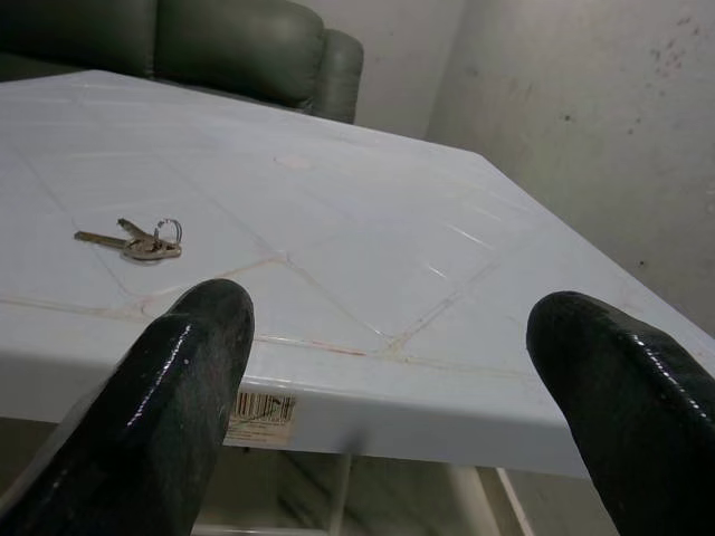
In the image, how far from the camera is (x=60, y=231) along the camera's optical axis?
28.7 cm

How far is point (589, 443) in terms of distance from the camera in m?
0.081

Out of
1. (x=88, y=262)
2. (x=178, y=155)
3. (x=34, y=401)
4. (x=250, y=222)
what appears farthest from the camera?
(x=178, y=155)

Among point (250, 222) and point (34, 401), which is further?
point (250, 222)

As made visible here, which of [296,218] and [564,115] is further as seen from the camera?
[564,115]

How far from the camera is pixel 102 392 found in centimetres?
6.1

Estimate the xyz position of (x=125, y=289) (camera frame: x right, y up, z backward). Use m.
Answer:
(-0.131, -0.013, -0.251)

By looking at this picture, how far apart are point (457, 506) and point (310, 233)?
87.9cm

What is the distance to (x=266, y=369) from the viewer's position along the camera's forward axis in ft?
0.723

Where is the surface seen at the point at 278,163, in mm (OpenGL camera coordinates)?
(-101, 124, -550)

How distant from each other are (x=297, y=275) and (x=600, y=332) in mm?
247

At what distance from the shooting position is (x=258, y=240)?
344mm

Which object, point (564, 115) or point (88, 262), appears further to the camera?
point (564, 115)

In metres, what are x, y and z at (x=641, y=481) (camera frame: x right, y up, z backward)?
(0.043, -0.033, -0.068)

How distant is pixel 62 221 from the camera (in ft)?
0.981

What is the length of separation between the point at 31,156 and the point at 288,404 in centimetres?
34.2

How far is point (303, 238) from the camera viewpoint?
368mm

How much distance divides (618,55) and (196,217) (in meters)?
0.923

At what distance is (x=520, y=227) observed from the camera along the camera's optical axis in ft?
1.807

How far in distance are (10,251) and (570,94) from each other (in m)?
1.081

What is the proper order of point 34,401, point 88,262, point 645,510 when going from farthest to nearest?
point 88,262 → point 34,401 → point 645,510

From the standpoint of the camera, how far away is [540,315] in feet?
0.324

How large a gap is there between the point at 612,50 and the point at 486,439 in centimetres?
96.5
